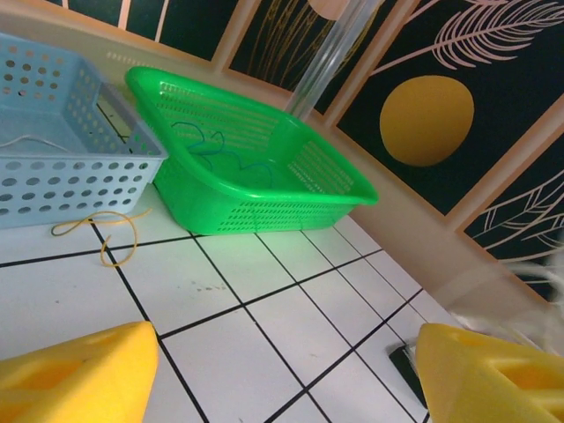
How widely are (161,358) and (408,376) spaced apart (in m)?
0.286

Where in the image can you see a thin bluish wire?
(214, 152)

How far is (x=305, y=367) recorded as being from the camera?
0.338 metres

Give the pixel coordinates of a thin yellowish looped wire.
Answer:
[92, 217]

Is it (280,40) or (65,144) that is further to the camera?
(280,40)

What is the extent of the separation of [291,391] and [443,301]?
1.551ft

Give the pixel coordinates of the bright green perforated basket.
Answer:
(264, 207)

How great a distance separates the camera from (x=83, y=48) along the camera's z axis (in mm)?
467

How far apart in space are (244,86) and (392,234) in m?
0.430

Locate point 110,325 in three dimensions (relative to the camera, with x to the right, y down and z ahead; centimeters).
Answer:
(-13.1, 8.6, 26.7)

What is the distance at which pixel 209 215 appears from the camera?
0.376 m

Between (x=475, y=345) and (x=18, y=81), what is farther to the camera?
(x=18, y=81)

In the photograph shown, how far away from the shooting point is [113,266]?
309 millimetres

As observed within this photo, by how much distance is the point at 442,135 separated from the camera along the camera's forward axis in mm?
665

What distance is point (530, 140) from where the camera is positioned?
1.910 feet

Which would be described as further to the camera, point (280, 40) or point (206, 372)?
point (280, 40)

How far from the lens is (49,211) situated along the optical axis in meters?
0.294

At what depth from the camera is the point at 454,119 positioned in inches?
25.61

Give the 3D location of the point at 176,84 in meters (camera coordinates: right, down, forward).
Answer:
(-0.146, -0.182, 0.488)

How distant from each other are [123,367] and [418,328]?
51.6cm
